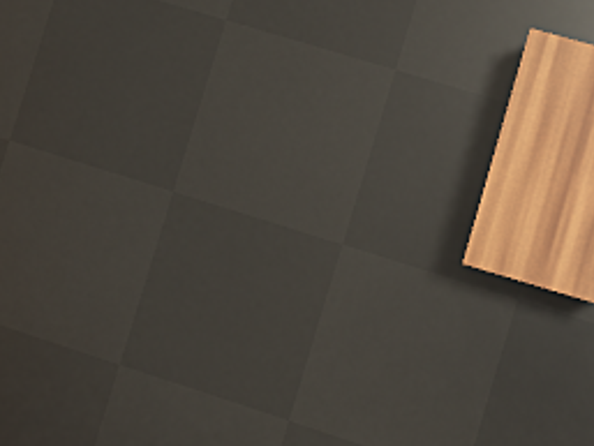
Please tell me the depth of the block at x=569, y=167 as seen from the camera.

0.233 meters

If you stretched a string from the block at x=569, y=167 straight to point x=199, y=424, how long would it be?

0.117 meters

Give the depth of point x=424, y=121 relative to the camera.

0.264 meters

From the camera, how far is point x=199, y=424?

0.280 meters

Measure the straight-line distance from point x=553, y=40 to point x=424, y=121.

0.044 meters

